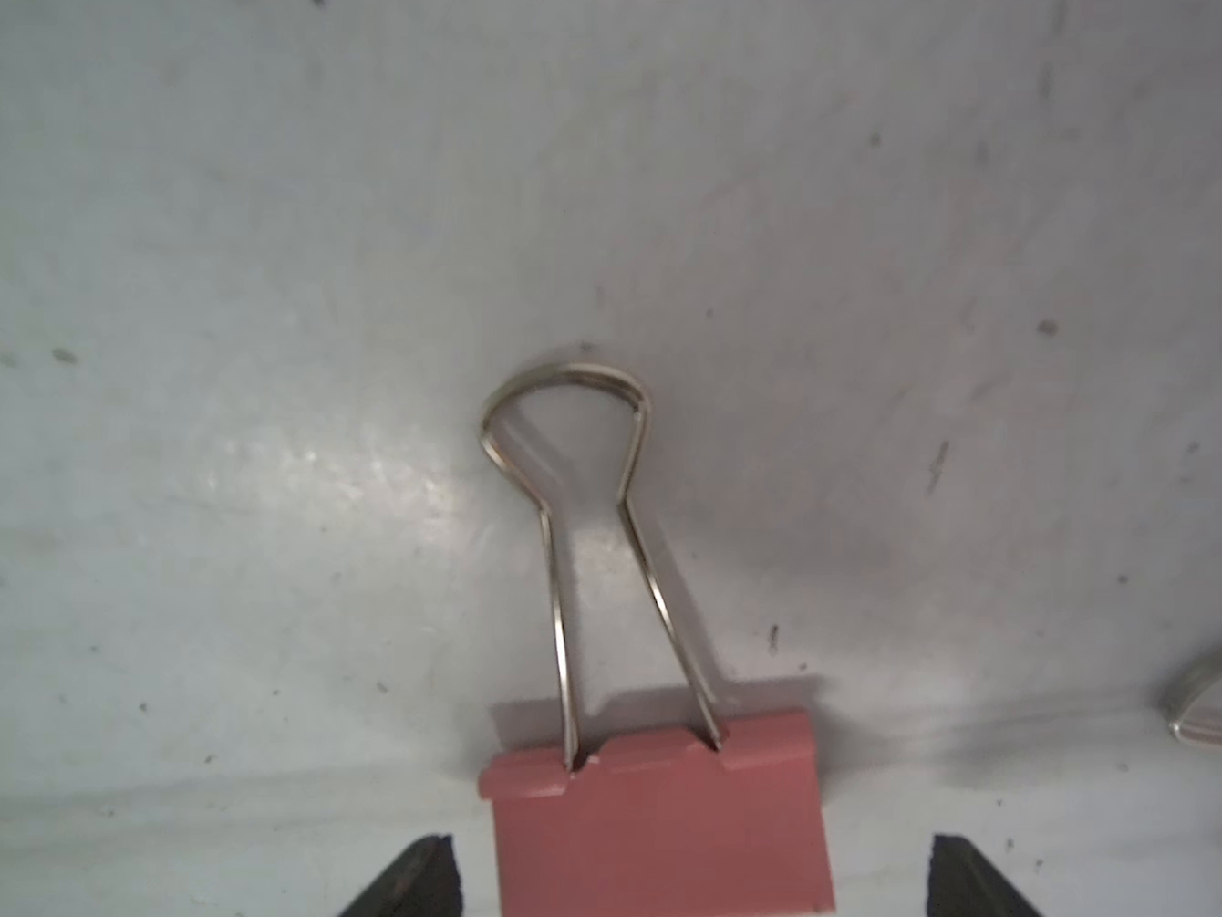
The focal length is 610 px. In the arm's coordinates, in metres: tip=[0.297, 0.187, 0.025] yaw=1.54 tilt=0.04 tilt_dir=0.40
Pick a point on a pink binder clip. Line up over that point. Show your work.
Pink binder clip: at (662, 828)
Where the gripper would land: (698, 872)
Gap right in the image ≈ -0.005 m
Gap up in the image ≈ 0.008 m
Image right, in the arm's axes = (cos(yaw), sin(yaw)) = (cos(1.54), sin(1.54)) = (0.031, 1.000)
Image up, in the arm's axes = (-sin(yaw), cos(yaw)) = (-1.000, 0.031)
Move = gap right × image right + gap up × image up = -0.005 × (0.031, 1.000) + 0.008 × (-1.000, 0.031) = (-0.008, -0.005) m
New position = tip + move = (0.297, 0.187) + (-0.008, -0.005) = (0.289, 0.182) m
Distance to move = √((-0.008)² + (-0.005)²) = 0.009 m
Lined up already (within 0.02 m)? 0.009 < 0.02, so yes
